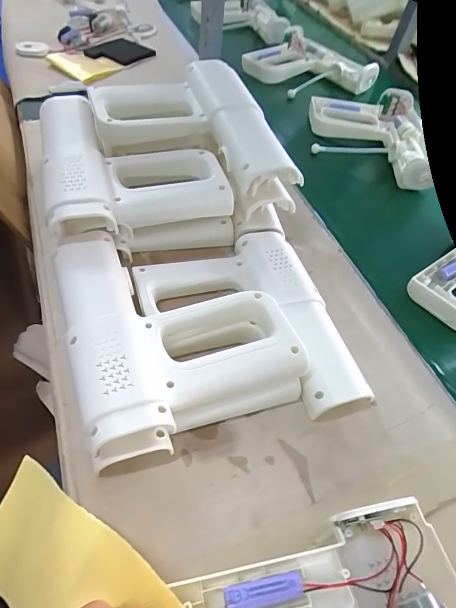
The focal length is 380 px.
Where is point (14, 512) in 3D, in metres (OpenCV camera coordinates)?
(-0.178, 0.174, 0.315)

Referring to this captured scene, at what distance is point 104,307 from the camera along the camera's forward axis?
314 millimetres

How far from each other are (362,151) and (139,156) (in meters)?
0.37

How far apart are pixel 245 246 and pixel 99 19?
27.58 inches

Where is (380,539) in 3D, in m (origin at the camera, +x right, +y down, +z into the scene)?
(0.112, 0.173, 0.278)

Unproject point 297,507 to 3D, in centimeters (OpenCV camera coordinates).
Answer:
(5.4, 15.9, 29.5)

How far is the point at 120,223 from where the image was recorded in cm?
37.7

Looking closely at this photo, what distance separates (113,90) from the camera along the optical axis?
0.42 metres

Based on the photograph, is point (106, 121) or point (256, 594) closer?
point (256, 594)

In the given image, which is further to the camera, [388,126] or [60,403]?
[388,126]

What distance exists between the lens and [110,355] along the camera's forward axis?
0.944 ft

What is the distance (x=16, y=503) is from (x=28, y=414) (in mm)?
372

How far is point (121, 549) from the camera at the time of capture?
0.839ft

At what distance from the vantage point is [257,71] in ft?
2.35

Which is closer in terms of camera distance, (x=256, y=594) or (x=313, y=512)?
(x=256, y=594)

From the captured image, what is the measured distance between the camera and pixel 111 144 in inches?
16.64

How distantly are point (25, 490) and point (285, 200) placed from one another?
37.6 cm

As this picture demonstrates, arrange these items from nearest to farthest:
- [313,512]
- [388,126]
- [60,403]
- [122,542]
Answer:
[122,542] < [313,512] < [60,403] < [388,126]

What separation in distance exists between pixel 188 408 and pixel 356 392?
0.472 ft

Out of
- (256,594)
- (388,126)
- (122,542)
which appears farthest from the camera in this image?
(388,126)

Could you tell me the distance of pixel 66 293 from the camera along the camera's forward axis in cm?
33.6

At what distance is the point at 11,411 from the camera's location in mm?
637

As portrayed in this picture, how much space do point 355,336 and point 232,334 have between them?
0.426ft
